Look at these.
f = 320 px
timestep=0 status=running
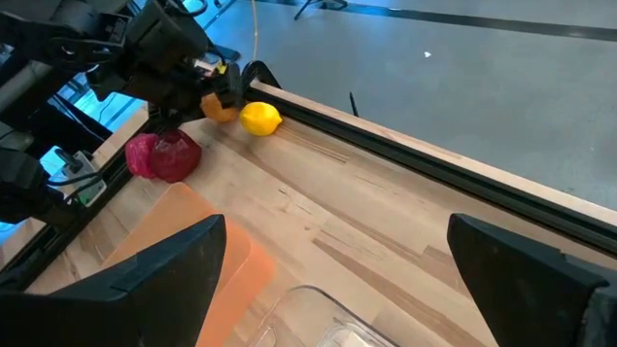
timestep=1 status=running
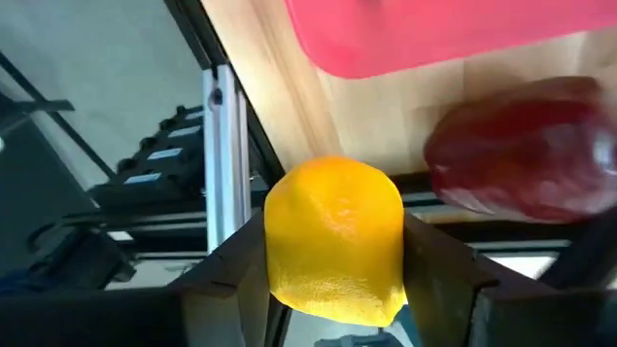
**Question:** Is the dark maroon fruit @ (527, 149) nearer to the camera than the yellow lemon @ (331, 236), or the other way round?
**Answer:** the yellow lemon

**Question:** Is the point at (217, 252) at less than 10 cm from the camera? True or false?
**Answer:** true

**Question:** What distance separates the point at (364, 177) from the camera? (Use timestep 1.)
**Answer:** 9.0 cm

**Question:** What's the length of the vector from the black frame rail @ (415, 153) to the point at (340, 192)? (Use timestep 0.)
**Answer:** 10.5 cm

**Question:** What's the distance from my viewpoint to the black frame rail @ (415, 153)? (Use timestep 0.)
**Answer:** 38.4 cm

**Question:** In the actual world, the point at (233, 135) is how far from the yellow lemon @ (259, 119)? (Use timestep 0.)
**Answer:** 8.4 cm

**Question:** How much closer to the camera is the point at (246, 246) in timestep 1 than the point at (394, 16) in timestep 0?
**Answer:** 189.0 cm

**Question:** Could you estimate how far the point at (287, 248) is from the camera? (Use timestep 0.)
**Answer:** 39.9 cm

